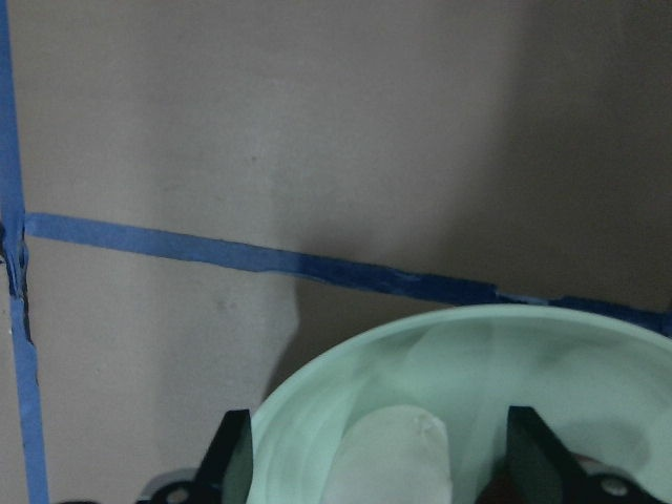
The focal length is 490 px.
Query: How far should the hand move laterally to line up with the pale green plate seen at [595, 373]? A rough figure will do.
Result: Right by 3 in
